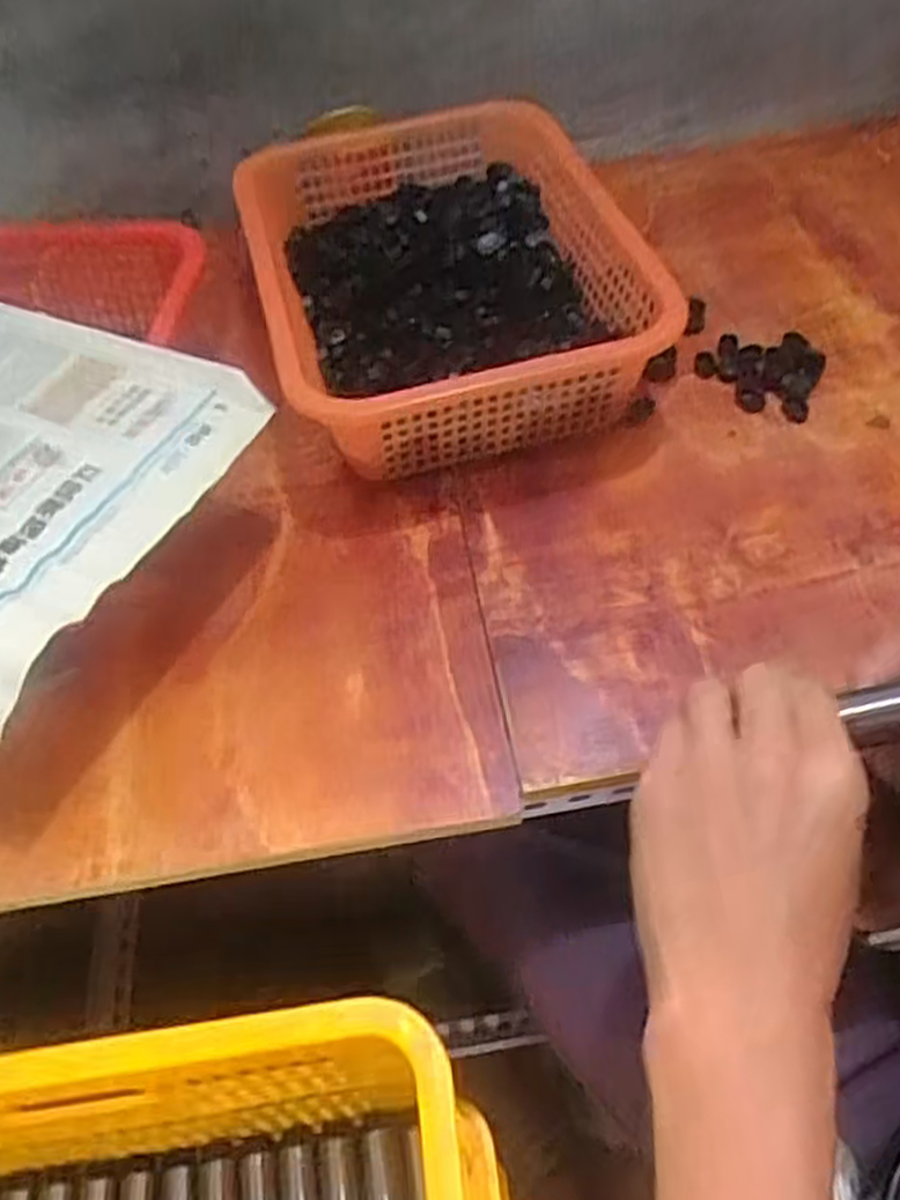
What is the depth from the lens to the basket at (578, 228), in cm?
66.9
